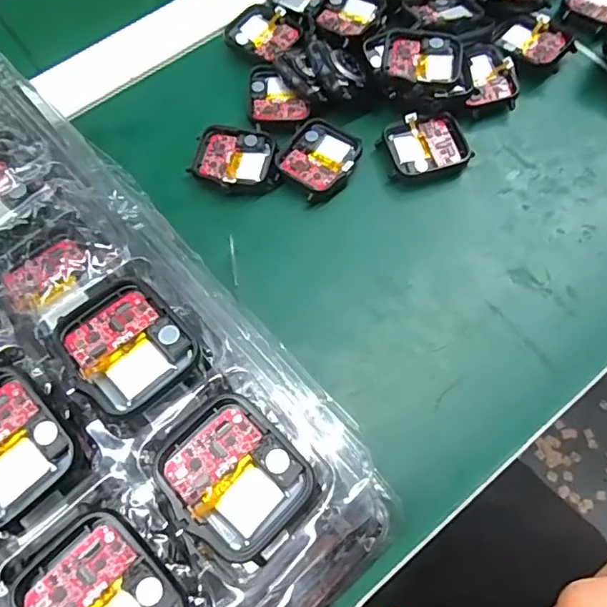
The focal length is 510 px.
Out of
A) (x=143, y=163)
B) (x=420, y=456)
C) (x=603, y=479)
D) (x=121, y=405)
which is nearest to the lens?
(x=121, y=405)

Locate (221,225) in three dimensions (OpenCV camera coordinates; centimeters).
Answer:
(-4.4, -4.2, 27.3)

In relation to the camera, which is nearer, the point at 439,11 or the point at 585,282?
the point at 585,282

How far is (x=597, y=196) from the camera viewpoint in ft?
0.914

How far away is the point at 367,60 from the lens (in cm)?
30.0

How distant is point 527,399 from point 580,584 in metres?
0.086

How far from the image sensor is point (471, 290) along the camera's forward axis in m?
0.261

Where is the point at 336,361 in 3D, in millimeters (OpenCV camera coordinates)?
(16, 29, 251)

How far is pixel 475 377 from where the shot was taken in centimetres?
24.1

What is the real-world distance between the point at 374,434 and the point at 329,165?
0.476 feet

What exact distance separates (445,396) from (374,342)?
4.3cm

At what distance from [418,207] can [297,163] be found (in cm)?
7.2

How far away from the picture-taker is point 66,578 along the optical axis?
14.2 cm

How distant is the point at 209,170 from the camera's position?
27.9 centimetres

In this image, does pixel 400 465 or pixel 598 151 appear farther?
pixel 598 151

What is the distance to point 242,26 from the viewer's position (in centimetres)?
31.6

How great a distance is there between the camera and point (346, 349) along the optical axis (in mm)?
254

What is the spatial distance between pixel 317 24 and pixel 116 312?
22.7 cm

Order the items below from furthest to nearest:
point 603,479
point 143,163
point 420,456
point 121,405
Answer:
point 603,479, point 143,163, point 420,456, point 121,405

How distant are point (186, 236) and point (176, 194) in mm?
28

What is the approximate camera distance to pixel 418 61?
285 mm

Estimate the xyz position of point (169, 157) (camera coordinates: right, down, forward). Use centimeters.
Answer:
(-7.6, -8.3, 28.9)

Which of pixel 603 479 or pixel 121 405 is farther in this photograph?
pixel 603 479
